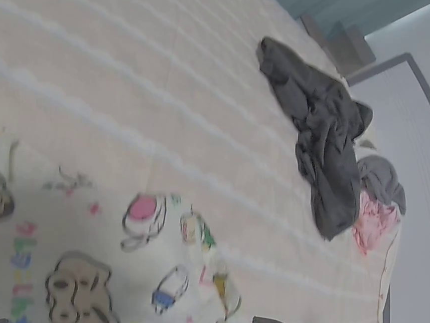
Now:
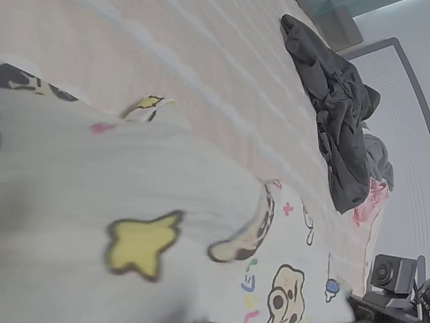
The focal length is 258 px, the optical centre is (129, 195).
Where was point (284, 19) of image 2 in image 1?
[263, 41]
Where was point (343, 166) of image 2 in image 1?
[328, 189]
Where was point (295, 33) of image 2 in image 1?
[268, 54]
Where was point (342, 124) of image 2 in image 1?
[326, 143]
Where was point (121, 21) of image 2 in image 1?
[10, 70]
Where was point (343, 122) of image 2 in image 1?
[326, 141]
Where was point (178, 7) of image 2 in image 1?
[85, 47]
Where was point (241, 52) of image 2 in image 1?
[170, 77]
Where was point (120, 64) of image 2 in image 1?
out of view
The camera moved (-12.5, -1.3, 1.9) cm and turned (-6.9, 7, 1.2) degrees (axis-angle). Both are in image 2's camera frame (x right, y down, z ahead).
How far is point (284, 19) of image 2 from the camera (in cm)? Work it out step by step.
In image 1: (263, 41)
Lens distortion: too large to triangulate
Depth ~ 48.5 cm
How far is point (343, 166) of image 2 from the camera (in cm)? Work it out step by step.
In image 1: (328, 189)
Lens distortion: too large to triangulate
Depth ~ 45.9 cm
